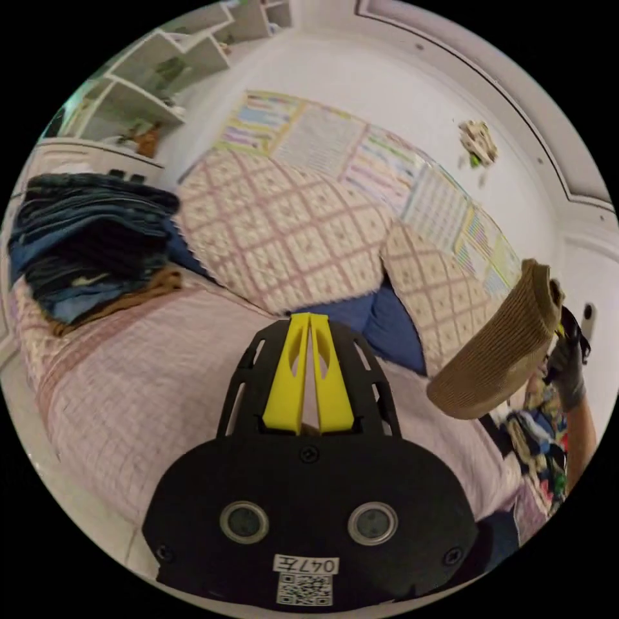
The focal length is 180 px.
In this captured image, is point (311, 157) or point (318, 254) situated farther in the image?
point (311, 157)

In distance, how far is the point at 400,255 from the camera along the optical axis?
52.51 inches

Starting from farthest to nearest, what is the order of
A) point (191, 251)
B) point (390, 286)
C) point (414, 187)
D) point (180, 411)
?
point (414, 187) > point (390, 286) > point (191, 251) > point (180, 411)

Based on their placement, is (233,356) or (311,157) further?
(311,157)

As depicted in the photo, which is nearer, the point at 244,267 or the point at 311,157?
the point at 244,267

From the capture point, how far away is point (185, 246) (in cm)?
98.6

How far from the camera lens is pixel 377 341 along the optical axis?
1.36 metres

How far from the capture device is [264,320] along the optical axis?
41.36 inches

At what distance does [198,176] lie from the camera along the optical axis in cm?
103.4

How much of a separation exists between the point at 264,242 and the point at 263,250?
0.05 meters

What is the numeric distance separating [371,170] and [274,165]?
47.16 inches

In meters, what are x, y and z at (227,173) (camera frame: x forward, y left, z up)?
(1.071, 0.663, 1.103)

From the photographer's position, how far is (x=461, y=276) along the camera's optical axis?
139.1 centimetres

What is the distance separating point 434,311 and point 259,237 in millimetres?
1451

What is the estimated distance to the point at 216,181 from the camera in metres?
1.06

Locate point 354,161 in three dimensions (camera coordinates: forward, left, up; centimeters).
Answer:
(161.2, -47.2, 176.1)

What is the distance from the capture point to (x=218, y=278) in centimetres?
108.7

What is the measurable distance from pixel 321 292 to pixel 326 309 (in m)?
0.12

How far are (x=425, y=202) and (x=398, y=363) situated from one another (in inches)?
76.90

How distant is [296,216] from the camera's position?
1130mm

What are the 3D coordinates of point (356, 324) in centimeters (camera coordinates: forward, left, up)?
(129.9, -31.3, -6.0)

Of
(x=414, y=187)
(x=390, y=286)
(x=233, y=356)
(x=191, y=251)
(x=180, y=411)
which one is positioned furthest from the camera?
(x=414, y=187)

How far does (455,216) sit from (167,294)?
3074mm
